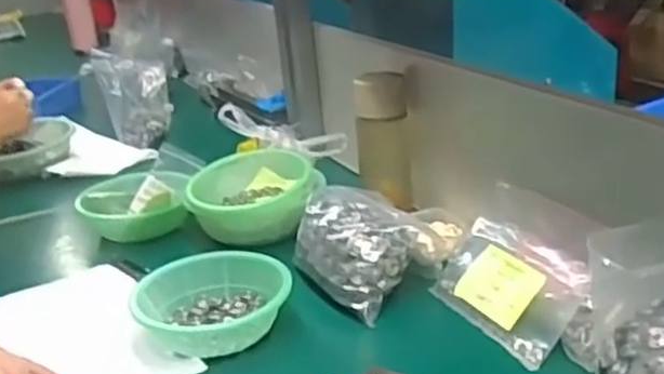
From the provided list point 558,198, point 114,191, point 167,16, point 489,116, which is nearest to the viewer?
point 558,198

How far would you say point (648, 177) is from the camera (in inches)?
29.32

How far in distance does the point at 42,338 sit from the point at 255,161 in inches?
14.40

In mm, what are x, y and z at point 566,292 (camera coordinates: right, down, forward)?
(225, 101, 747)

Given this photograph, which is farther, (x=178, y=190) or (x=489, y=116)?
(x=178, y=190)

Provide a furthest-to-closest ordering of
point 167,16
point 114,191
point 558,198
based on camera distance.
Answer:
point 167,16
point 114,191
point 558,198

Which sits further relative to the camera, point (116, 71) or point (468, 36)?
point (116, 71)

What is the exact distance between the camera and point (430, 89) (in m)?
0.999

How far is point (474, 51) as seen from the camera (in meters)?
1.108

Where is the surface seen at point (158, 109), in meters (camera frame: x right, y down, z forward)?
(-0.355, -0.158, 1.604)

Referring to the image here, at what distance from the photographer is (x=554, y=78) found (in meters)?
1.157

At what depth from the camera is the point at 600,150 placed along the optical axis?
2.507 ft

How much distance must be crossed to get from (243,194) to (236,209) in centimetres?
6.7

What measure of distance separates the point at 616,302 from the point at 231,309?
400 mm

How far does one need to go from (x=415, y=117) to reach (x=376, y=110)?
5.5 cm

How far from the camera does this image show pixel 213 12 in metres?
2.051

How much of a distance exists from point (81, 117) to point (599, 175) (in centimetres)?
140.5

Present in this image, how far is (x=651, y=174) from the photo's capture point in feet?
2.436

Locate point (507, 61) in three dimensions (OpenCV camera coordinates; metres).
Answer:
(0.254, -0.182, 1.126)

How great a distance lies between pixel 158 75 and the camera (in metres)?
1.608

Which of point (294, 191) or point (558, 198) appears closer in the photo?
point (558, 198)

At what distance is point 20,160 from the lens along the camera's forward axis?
136.8 centimetres

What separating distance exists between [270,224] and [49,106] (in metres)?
0.978
